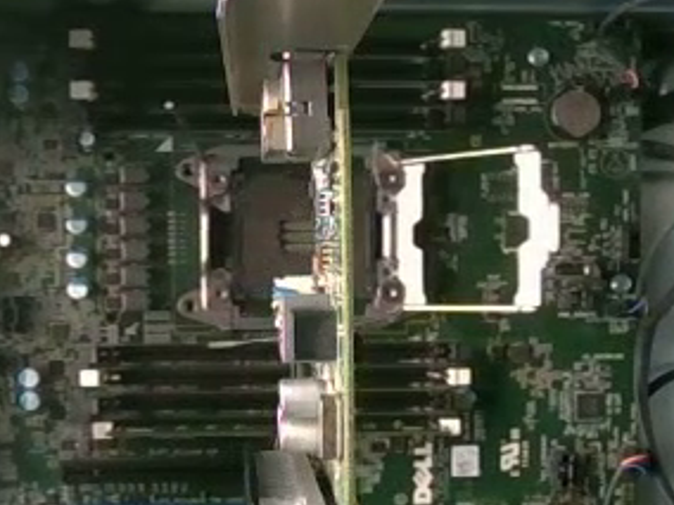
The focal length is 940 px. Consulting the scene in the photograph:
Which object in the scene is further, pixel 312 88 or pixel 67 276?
pixel 67 276

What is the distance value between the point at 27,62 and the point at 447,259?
0.190 metres

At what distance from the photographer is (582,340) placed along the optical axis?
40.2cm

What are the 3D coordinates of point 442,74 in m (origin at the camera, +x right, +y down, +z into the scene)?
(0.042, -0.071, 0.391)

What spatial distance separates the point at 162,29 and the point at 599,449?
253mm

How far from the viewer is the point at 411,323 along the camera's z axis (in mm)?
393

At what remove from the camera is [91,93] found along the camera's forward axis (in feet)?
1.200

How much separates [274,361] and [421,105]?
0.121 meters

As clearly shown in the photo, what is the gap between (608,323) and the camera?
0.404m

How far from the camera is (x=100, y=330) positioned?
37.8 centimetres

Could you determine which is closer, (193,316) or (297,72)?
(297,72)

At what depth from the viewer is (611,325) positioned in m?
0.404

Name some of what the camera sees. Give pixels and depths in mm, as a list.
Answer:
- motherboard [544, 399]: 399 mm
- gpu [319, 470]: 151 mm

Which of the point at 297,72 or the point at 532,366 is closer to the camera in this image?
the point at 297,72

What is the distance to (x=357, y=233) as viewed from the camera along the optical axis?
15.34 inches

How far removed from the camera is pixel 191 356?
0.380 meters

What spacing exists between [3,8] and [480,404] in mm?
250

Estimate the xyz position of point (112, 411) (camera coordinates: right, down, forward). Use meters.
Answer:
(-0.092, 0.065, 0.372)
